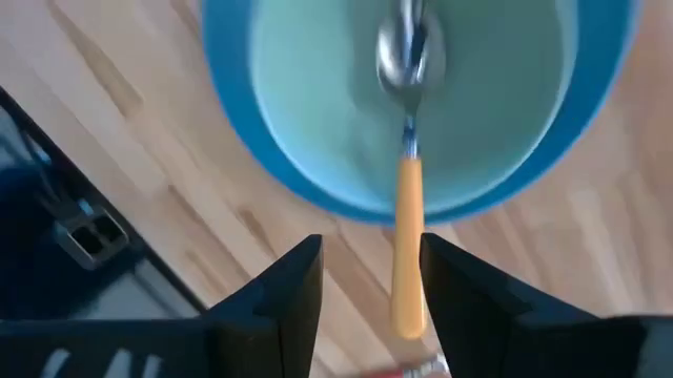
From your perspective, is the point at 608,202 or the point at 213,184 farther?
the point at 213,184

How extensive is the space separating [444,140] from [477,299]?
150 millimetres

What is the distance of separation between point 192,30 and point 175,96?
0.06 metres

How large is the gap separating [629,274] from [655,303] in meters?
0.04

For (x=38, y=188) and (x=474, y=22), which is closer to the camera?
(x=474, y=22)

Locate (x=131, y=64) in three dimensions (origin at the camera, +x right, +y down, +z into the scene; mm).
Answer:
(-176, -105, 284)

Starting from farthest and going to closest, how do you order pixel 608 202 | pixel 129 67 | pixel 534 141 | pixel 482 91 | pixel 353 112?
1. pixel 129 67
2. pixel 608 202
3. pixel 353 112
4. pixel 482 91
5. pixel 534 141

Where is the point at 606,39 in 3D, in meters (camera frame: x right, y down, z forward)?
(0.141, -0.080, 0.180)

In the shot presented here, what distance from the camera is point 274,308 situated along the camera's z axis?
6.2 centimetres

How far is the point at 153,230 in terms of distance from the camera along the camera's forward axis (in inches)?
14.66

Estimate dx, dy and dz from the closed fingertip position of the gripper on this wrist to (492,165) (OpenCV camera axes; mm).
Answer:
(68, -31, 69)

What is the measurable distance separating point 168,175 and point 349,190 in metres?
0.22

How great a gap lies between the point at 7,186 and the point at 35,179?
0.02m

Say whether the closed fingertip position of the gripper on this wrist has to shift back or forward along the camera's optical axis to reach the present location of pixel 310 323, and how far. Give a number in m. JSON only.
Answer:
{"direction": "back", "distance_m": 0.023}

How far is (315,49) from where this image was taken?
0.647ft

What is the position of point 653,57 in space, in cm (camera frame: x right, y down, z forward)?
(18.6, -8.0, 20.3)

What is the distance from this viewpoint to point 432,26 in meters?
0.19

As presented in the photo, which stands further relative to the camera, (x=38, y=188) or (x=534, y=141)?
(x=38, y=188)

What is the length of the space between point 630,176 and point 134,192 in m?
0.43

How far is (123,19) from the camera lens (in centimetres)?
26.7

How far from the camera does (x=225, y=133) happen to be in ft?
0.96

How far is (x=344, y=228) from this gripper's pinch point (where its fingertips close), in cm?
20.3

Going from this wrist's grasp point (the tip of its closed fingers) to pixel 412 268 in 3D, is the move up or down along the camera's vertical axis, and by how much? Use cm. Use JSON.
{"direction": "down", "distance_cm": 1.9}

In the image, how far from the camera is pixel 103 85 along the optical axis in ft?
0.99

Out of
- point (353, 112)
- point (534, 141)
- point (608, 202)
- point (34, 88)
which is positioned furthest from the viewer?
point (34, 88)

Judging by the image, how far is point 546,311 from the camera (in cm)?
6.0

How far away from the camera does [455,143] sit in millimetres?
201
